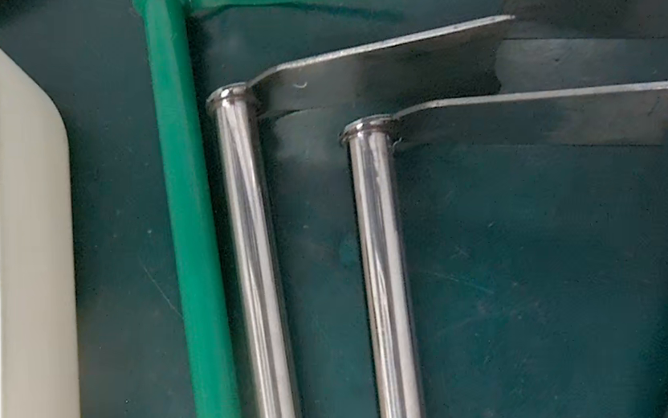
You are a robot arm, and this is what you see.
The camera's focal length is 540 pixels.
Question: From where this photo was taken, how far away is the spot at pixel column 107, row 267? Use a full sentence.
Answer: The camera is separated from the spot at pixel column 107, row 267 by 11.3 in.

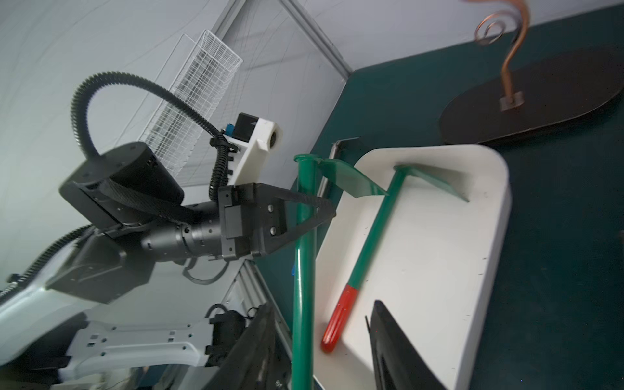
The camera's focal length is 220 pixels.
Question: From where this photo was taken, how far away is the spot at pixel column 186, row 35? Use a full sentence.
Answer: The camera is separated from the spot at pixel column 186, row 35 by 20.9 in.

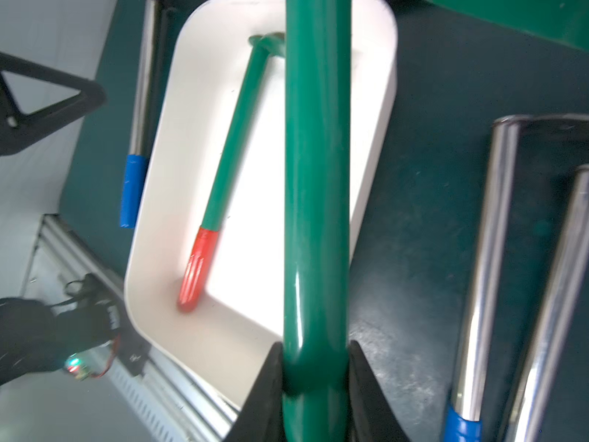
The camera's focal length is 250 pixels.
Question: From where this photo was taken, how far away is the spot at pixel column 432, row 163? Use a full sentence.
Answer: The camera is separated from the spot at pixel column 432, row 163 by 9.5 in.

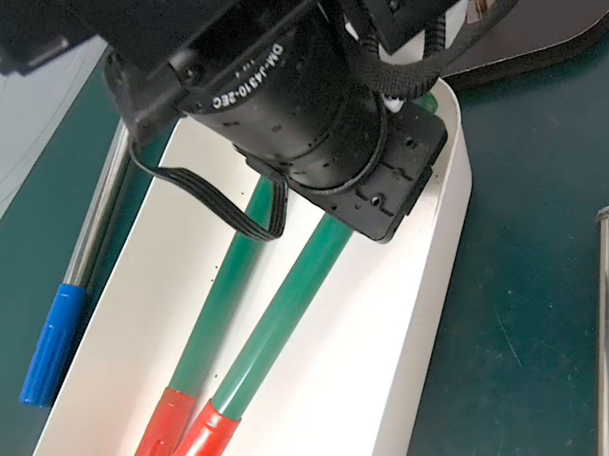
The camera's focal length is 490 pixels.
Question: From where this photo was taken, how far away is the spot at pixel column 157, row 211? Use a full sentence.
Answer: The camera is separated from the spot at pixel column 157, row 211 by 16.7 in.

